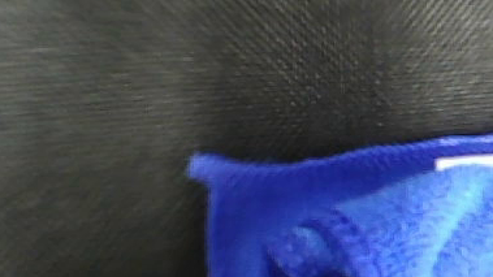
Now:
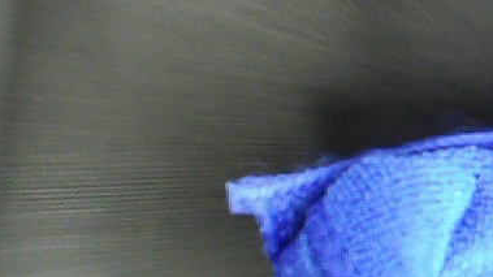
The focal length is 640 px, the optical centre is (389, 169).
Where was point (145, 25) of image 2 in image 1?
out of view
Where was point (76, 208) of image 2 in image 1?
out of view
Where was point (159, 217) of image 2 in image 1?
out of view
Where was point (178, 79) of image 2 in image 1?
out of view
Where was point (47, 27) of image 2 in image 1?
out of view
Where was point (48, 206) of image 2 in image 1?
out of view
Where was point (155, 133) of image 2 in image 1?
out of view
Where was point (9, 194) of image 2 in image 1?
out of view
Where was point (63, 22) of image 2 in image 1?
out of view
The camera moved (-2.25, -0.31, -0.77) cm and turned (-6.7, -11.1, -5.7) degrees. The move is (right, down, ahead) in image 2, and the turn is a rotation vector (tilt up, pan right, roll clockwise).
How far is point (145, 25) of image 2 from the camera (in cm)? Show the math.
Same point in image 1: out of view, so can't triangulate
Depth by eye ≈ 14.9 cm
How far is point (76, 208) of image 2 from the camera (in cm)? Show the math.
Same point in image 1: out of view, so can't triangulate
Depth by eye ≈ 16.1 cm
